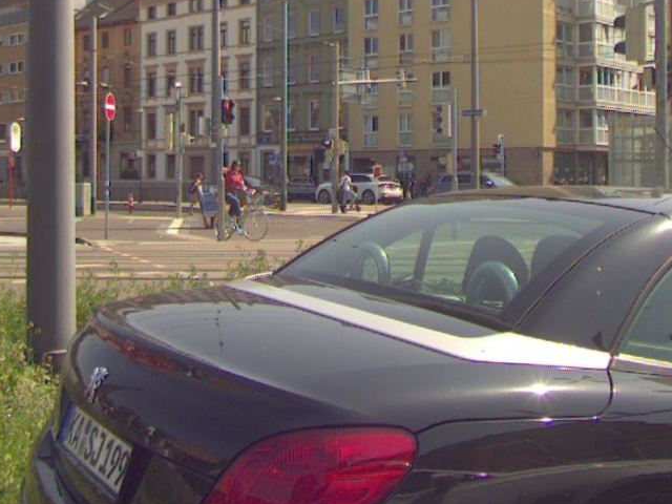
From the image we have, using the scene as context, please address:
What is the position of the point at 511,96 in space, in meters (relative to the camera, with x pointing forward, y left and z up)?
(66.45, -11.17, 9.61)

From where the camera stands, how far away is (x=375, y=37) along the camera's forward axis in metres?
72.8

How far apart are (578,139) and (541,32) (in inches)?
297

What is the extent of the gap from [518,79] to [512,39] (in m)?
2.55

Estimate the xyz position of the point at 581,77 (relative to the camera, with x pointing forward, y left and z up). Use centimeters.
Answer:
(6847, -1600, 1106)

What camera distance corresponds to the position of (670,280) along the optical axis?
301cm

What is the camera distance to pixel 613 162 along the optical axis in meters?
50.6

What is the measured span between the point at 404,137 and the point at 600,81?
13.4 m

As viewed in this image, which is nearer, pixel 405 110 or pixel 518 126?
pixel 518 126

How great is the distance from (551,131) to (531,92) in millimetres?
2934

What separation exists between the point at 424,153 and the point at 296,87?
12629 millimetres

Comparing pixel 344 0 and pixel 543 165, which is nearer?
pixel 543 165

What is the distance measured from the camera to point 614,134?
50.4 meters

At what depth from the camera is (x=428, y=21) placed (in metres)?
70.2

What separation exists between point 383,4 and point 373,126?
8.31 m

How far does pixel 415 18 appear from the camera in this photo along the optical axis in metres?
70.6

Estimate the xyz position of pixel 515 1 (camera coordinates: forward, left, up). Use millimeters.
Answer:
(65891, -11369, 15357)

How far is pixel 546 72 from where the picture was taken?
66.3m

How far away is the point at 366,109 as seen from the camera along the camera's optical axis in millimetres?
73924

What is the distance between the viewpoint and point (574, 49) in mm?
68596
